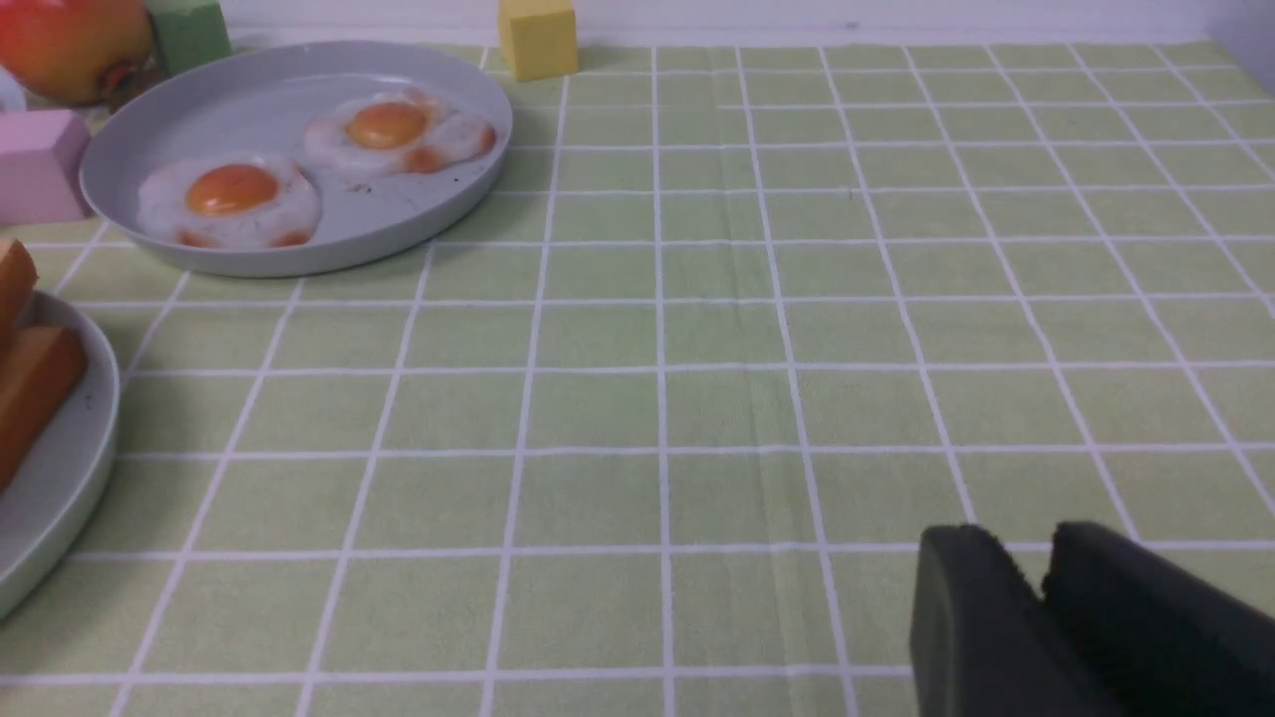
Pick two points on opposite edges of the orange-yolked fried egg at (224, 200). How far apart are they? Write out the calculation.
Physical size ~ 7.7 cm
Edge pixels: (139, 200), (320, 200)
Size in pixels = 320 - 139 = 181 px
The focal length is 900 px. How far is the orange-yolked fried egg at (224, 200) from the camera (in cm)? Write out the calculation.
Depth = focal length * physical size / size in pixels = 900 * 7.7 / 181 = 38.3 cm
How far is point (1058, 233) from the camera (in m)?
0.393
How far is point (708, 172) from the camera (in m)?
0.427
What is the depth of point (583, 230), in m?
0.392
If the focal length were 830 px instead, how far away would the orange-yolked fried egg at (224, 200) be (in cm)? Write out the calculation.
Depth = focal length * physical size / size in pixels = 830 * 7.7 / 181 = 35.3 cm
